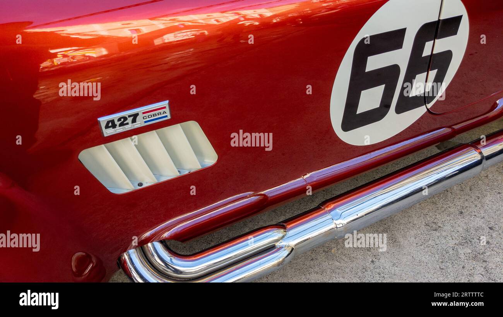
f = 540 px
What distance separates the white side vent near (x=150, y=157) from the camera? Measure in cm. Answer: About 130.1 centimeters
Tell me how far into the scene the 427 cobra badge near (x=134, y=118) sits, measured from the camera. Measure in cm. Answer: About 118.8 centimeters
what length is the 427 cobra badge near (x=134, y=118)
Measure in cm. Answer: About 15.6 centimeters
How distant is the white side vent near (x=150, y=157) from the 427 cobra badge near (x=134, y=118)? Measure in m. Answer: About 0.142 meters
